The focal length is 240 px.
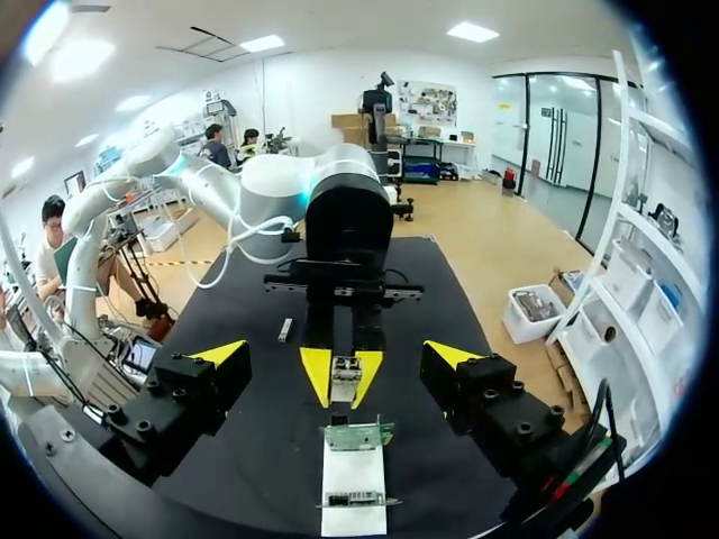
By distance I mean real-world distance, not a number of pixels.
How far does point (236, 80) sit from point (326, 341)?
4091 millimetres

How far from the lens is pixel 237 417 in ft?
0.95

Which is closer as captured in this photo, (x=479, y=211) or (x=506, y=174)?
(x=479, y=211)

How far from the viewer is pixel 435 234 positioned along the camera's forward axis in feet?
6.93

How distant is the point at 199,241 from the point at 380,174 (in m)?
2.14

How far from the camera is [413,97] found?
286.5cm

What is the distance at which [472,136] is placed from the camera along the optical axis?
3.12m

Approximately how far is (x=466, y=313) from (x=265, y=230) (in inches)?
16.40

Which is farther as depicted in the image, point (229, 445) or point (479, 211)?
point (479, 211)

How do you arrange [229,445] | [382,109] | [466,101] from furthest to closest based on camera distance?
1. [466,101]
2. [382,109]
3. [229,445]

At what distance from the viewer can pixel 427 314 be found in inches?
17.84

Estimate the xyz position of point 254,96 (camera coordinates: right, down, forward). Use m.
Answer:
(-1.350, -2.502, 2.738)

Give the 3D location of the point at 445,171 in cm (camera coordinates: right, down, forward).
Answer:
(153.9, -138.5, 319.7)

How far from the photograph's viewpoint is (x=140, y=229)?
2.46 m

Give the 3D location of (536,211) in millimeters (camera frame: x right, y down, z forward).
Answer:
(2740, -720, 2507)

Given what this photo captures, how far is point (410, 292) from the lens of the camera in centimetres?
20.3

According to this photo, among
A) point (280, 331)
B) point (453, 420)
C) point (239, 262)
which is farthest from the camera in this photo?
point (239, 262)

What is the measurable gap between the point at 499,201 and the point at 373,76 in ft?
8.36

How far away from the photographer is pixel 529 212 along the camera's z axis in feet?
8.12

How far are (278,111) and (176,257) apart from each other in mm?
2462

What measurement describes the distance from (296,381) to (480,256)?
1.91 metres

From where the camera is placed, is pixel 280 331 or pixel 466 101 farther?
pixel 466 101

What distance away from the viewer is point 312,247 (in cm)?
19.7
